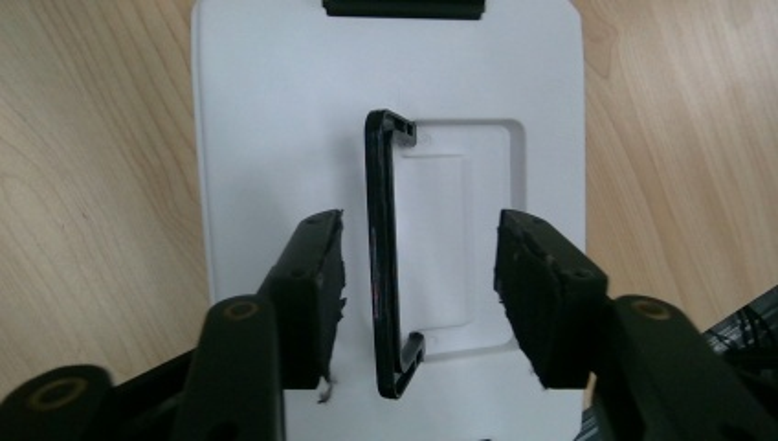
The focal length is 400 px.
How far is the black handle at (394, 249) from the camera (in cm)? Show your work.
True size ≈ 10.3 cm
Edges: (389, 110), (401, 396)
Size in pixels = √((401 − 389)² + (396 − 110)²) = 286 px
Depth = focal length × true size / size in pixels = 400 × 10.3 / 286 = 14.4 cm
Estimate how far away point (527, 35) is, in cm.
18.1
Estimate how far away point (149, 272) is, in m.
0.19
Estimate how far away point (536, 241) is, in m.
0.09
